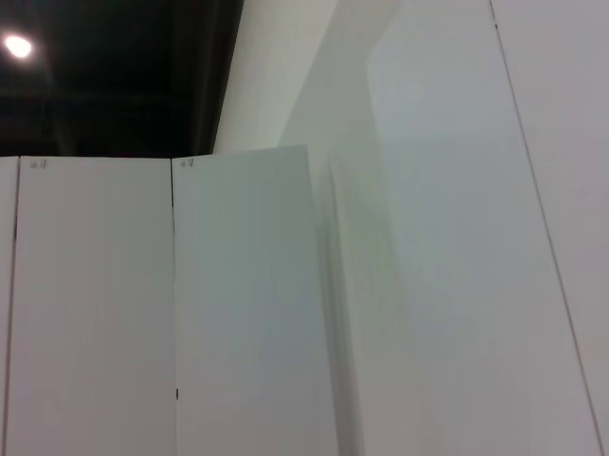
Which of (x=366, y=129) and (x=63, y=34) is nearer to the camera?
(x=366, y=129)

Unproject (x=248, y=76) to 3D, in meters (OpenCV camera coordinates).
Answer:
(-0.259, -0.640, 2.406)

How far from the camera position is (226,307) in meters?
1.336

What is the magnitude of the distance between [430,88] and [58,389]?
0.994 m

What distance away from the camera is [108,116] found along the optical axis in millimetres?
4612

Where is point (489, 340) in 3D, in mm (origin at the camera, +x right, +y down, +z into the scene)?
(222, 138, 721)

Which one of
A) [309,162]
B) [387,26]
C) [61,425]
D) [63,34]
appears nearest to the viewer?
[387,26]

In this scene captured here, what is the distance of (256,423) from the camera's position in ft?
4.069

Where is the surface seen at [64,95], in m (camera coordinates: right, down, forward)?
(-1.851, -1.011, 4.366)

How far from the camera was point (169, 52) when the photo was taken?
4.234m

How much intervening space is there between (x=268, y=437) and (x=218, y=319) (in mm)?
282

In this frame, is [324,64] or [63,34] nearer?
[324,64]

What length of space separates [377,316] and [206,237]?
1.709ft

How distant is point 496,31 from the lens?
694 mm

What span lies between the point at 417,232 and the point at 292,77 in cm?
92.2

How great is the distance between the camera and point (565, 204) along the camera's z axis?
588mm

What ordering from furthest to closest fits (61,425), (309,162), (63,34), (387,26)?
(63,34) > (309,162) > (61,425) > (387,26)

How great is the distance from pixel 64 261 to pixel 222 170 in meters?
0.433

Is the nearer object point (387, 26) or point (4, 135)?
point (387, 26)

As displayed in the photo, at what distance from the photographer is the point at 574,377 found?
0.580 m

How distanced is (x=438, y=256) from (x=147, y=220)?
2.693 ft

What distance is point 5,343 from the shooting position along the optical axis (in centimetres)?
127.4

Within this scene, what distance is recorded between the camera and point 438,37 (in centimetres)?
82.8
